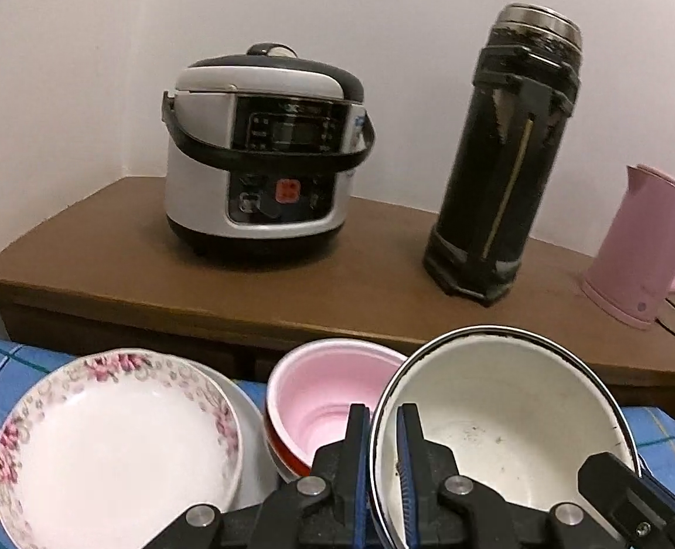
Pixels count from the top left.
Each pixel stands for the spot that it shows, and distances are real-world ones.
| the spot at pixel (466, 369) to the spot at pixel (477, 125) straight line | 11.3 inches. |
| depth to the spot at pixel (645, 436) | 10.4 inches. |
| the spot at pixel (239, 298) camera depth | 12.1 inches. |
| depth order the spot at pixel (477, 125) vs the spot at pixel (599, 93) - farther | The spot at pixel (599, 93). |
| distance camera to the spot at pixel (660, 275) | 14.5 inches. |
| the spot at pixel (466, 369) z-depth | 5.2 inches. |
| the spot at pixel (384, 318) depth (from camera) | 12.4 inches. |
